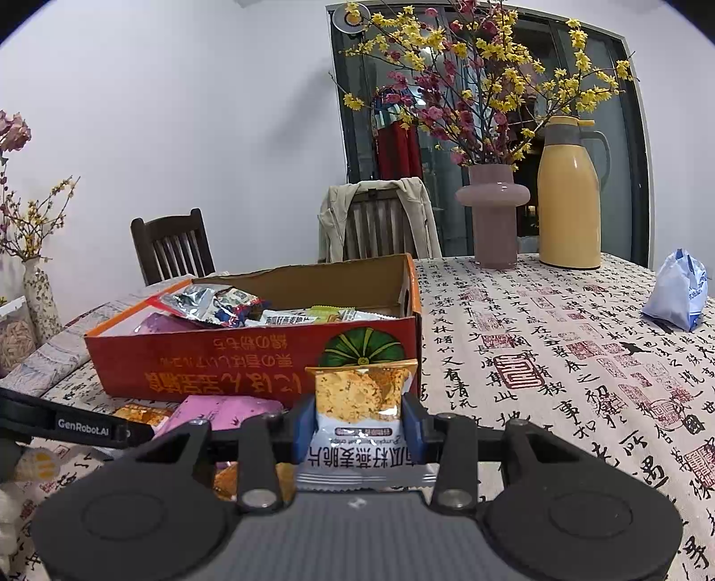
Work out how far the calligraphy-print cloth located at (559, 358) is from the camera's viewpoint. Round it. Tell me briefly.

About 26 centimeters from the camera.

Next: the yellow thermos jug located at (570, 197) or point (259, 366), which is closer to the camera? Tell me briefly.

Should be point (259, 366).

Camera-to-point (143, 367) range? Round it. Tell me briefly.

25 centimeters.

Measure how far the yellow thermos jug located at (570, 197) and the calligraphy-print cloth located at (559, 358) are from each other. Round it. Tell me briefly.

Around 43 centimeters, point to point.

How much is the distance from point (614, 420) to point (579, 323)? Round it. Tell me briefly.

~18 centimeters

